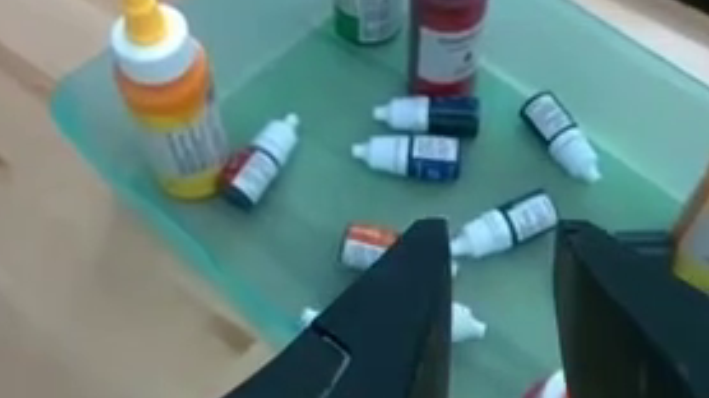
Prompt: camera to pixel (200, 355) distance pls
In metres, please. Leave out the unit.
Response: 0.348

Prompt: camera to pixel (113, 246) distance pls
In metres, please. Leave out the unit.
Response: 0.373

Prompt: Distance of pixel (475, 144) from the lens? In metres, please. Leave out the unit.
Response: 0.393

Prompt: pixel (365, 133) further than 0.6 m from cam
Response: no

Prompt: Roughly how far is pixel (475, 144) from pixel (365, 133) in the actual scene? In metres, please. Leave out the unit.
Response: 0.053

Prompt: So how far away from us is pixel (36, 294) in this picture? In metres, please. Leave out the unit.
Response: 0.364

